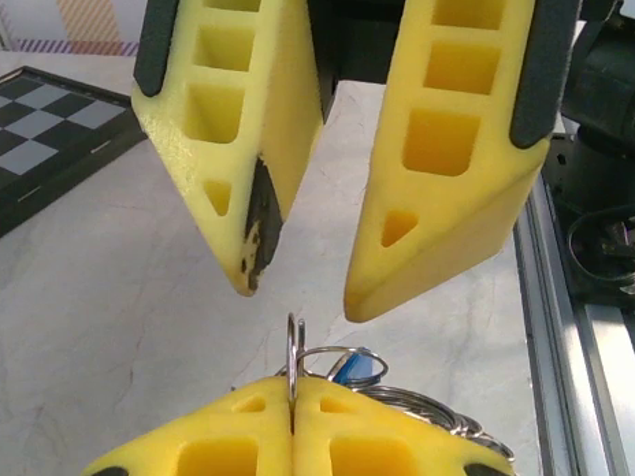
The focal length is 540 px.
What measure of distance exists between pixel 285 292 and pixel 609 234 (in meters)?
0.233

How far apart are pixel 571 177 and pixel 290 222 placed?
214mm

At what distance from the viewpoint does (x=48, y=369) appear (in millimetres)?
332

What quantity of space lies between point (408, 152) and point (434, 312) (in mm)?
289

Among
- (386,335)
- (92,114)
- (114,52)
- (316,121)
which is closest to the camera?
(316,121)

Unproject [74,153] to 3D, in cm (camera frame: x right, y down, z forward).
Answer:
(-21.3, -7.4, 45.5)

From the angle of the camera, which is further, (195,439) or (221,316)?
(221,316)

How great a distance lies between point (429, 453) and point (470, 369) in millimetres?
277

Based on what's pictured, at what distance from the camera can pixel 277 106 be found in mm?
93

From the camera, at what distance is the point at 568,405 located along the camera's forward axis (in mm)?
314

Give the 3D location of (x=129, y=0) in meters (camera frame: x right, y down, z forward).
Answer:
(-0.260, -0.329, 0.711)

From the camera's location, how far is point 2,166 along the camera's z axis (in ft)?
1.404

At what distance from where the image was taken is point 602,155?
373 millimetres

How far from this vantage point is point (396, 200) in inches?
3.23

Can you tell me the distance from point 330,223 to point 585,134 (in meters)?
0.193

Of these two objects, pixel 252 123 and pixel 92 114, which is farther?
pixel 92 114

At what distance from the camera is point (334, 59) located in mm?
138

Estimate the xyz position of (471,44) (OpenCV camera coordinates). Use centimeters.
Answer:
(2.4, -3.0, 8.2)

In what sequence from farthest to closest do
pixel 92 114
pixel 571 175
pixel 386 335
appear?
pixel 92 114 → pixel 571 175 → pixel 386 335

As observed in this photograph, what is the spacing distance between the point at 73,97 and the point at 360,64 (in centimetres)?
45.7

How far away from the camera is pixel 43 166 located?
43.0cm

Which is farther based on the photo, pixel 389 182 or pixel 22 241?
pixel 22 241

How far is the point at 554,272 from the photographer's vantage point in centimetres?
38.3
